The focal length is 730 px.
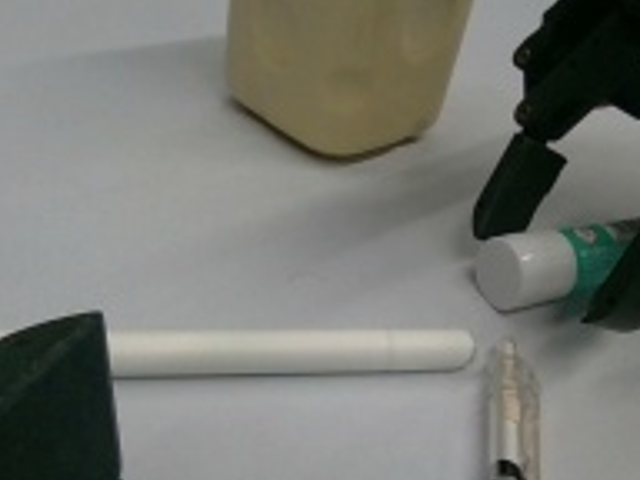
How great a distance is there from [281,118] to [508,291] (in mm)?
130

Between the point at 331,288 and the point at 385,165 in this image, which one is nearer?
the point at 331,288

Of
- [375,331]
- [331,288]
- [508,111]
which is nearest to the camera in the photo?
[375,331]

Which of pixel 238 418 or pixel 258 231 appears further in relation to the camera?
pixel 258 231

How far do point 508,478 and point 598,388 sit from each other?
0.220ft

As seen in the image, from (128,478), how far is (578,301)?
17.3 cm

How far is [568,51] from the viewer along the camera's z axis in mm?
247

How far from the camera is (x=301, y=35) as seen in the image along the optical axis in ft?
0.972

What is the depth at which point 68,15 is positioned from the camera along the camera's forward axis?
39.4 centimetres

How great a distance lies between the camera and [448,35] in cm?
31.2

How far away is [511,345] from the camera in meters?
0.230

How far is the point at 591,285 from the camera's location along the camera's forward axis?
25.3cm

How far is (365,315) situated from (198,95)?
0.517 ft

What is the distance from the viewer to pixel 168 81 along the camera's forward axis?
0.354 m

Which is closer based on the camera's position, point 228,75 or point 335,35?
point 335,35

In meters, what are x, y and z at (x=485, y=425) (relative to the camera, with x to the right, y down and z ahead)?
(0.050, 0.056, 0.210)

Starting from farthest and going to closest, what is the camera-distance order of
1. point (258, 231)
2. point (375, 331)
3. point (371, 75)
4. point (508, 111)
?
1. point (508, 111)
2. point (371, 75)
3. point (258, 231)
4. point (375, 331)

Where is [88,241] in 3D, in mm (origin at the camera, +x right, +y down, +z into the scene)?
(-76, 1, 251)

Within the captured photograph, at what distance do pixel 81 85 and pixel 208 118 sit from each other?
5.7cm

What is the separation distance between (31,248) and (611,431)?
0.194 m

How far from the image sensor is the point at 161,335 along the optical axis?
20.8cm

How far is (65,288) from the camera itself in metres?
0.231

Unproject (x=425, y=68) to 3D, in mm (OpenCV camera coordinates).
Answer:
(46, -73, 314)
